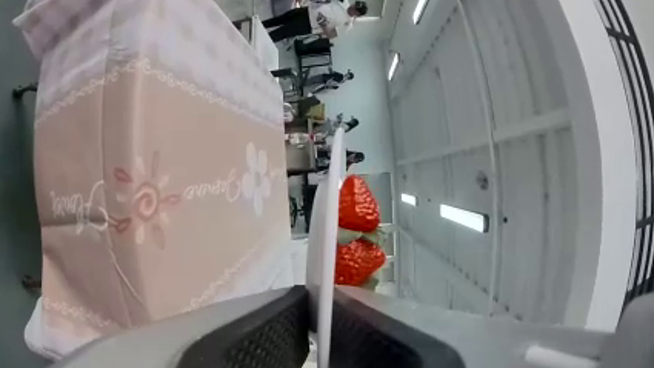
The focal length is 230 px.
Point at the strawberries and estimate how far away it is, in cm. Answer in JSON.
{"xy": [353, 205], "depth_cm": 13.6}
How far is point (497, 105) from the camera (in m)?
2.098
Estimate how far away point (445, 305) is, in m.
3.521
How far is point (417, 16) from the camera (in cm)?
296.3
